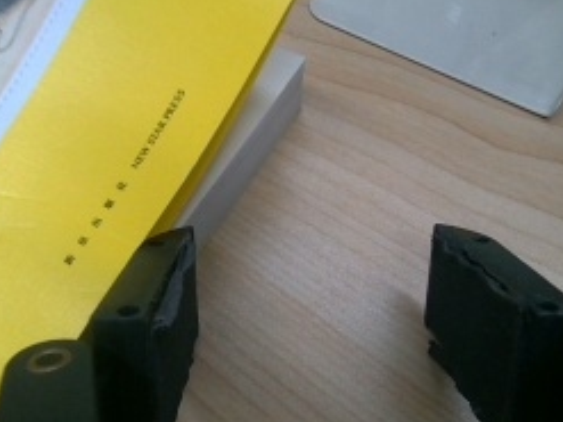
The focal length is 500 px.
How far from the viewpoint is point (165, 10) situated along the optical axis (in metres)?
0.11

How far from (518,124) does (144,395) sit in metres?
0.12

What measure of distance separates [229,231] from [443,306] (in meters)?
0.06

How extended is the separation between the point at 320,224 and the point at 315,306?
0.071 feet

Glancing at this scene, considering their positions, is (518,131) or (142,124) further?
(518,131)

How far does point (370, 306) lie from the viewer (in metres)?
0.11

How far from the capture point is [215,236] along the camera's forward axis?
121mm

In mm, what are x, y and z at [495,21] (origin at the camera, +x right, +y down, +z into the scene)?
(70, -62, 165)

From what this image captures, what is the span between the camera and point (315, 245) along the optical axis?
11.9 cm

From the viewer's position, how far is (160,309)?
0.07 metres

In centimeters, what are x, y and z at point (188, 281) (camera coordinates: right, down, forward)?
(-1.5, 1.2, 8.0)

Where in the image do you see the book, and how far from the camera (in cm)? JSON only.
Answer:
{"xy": [17, 181], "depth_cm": 9.7}

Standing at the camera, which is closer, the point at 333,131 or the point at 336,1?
the point at 333,131

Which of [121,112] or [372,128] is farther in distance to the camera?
[372,128]

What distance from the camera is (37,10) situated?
0.11 m

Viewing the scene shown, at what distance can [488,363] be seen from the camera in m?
0.07

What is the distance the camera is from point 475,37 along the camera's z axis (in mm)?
161

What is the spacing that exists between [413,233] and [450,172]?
23 millimetres
